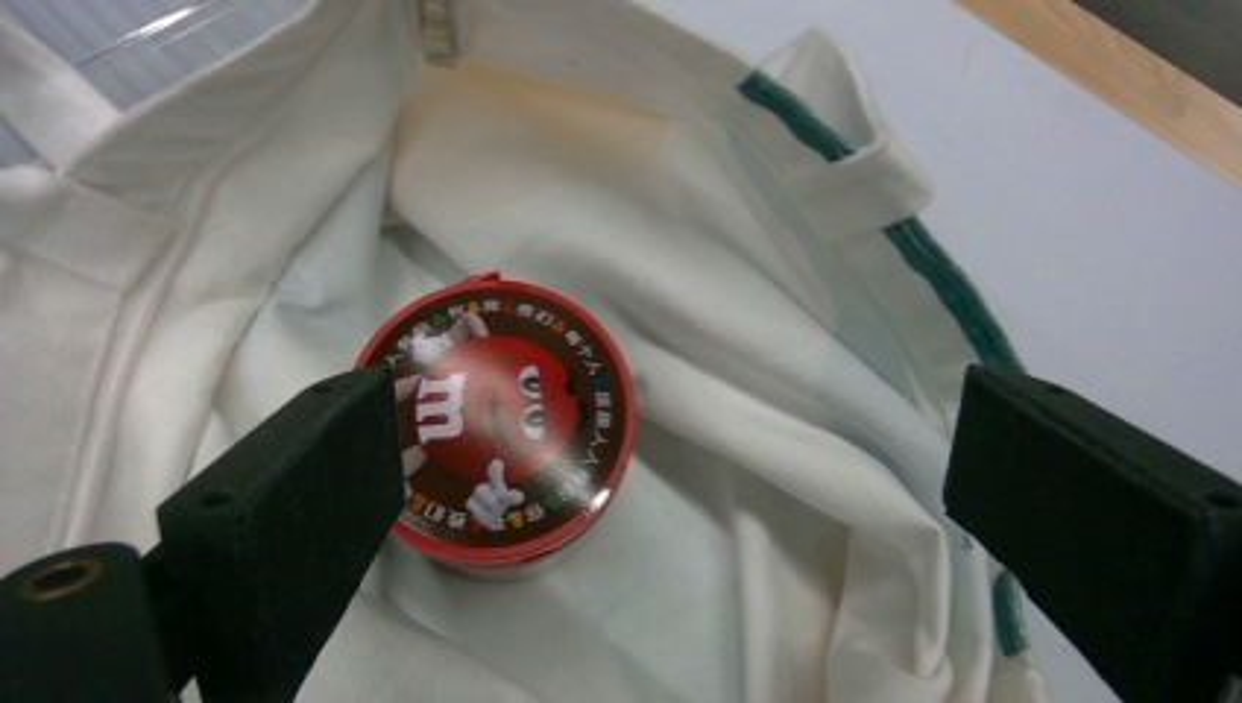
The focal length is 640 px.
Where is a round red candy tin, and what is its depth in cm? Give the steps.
Pixel: (514, 388)
Edges: (473, 278), (537, 558)
Size in the image = √((537 - 473)² + (558 - 278)²) = 287 px
True size ≈ 6.5 cm
Distance from the camera = focal length × true size / size in the image = 640 × 6.5 / 287 = 14.5 cm
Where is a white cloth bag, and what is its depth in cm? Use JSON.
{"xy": [686, 186], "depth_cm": 19.7}
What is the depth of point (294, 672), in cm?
6.7
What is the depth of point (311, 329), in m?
0.195
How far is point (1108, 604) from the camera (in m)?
0.069
